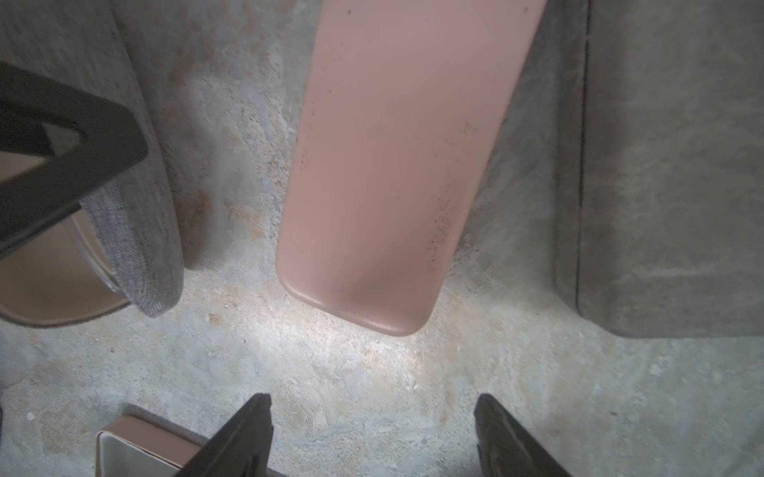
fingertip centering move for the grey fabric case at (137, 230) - left 91 mm / up 48 mm
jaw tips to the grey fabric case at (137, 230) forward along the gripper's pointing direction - 32 mm
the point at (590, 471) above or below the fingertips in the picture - below
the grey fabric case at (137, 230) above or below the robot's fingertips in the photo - above
